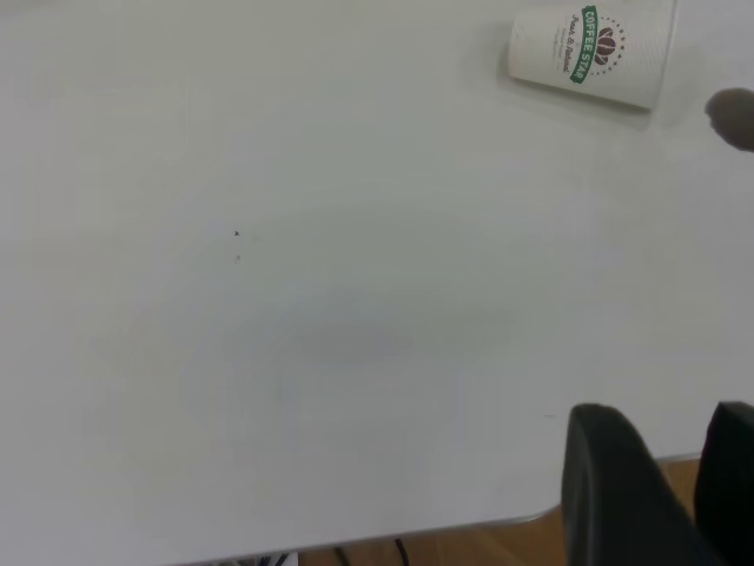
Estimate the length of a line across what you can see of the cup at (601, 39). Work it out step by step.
Real size ≈ 12.0 cm
Opposite edges: (515, 20), (667, 55)
Apparent size = √((667 − 515)² + (55 − 20)²) = 156 px
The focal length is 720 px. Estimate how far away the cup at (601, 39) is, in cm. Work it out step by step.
Distance from the camera = focal length × real size / apparent size = 720 × 12.0 / 156 = 55.4 cm
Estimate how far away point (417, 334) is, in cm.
51.4
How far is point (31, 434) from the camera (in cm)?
49.5
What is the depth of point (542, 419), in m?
0.484
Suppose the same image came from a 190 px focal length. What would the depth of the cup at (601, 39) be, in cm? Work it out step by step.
Distance from the camera = focal length × real size / apparent size = 190 × 12.0 / 156 = 14.6 cm
